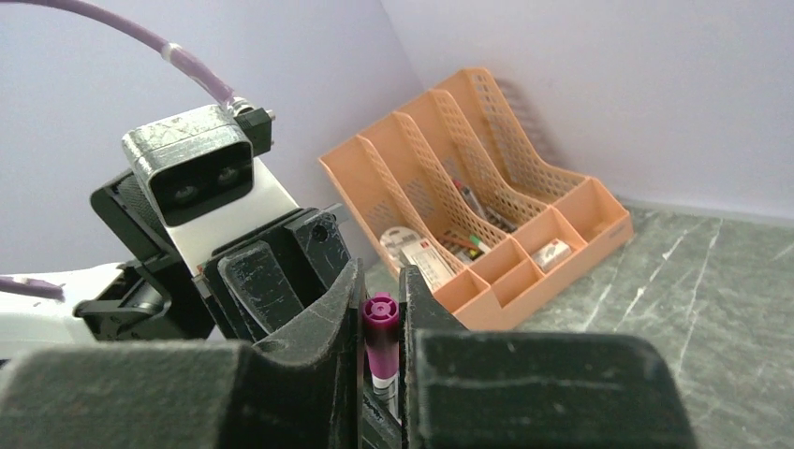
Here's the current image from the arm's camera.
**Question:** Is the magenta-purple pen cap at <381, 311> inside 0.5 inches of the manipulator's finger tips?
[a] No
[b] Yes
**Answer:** a

